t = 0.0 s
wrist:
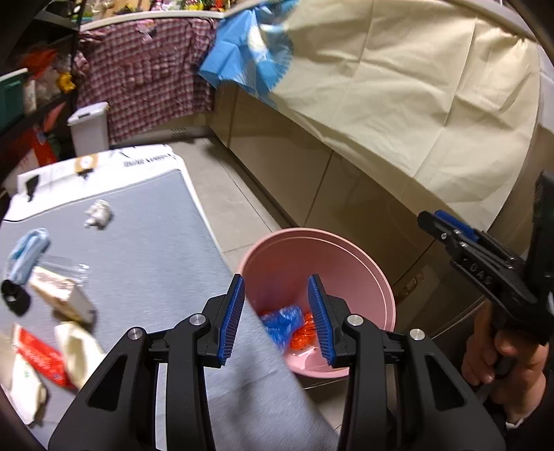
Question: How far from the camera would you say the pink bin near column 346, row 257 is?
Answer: 38.1 centimeters.

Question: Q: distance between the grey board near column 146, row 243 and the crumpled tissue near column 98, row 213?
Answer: 9.6 centimeters.

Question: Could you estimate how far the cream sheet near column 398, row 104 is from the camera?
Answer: 25.9 centimeters.

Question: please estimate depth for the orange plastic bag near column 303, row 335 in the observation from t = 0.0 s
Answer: 44.6 centimeters.

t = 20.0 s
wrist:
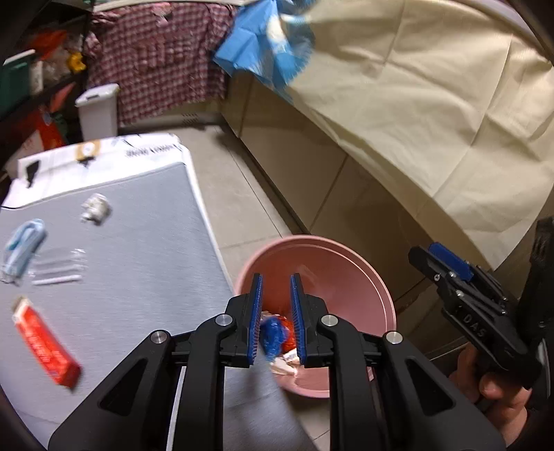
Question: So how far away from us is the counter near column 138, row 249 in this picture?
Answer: 21.2 centimeters.

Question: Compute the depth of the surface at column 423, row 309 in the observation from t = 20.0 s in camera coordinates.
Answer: 61.9 centimeters.

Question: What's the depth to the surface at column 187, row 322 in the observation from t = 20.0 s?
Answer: 17.6 centimeters.

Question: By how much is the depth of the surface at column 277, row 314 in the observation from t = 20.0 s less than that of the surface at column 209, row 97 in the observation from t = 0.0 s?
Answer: 54.6 centimeters.

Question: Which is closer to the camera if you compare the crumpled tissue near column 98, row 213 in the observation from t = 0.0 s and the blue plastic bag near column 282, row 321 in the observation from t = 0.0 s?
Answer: The crumpled tissue.

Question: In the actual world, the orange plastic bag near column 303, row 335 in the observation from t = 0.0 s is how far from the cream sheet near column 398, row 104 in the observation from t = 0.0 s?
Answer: 50.1 centimeters.

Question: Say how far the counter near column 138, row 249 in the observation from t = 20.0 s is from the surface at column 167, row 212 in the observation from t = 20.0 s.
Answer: 6.6 centimeters.

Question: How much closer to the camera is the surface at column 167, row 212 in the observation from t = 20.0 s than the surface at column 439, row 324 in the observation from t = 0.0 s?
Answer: 27.8 centimeters.

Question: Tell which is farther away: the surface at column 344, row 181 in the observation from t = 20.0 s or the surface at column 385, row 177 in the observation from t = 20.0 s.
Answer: The surface at column 344, row 181 in the observation from t = 20.0 s.

